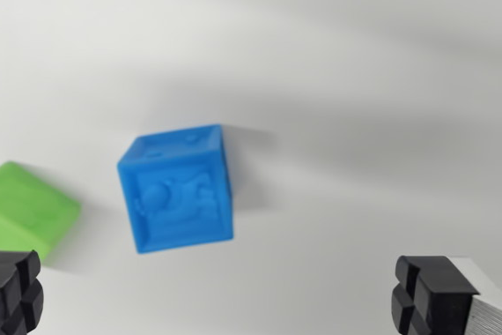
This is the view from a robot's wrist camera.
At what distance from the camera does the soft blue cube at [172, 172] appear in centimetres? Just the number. 23.0
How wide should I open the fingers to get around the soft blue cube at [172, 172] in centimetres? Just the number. 5.4
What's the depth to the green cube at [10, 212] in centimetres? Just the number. 24.4
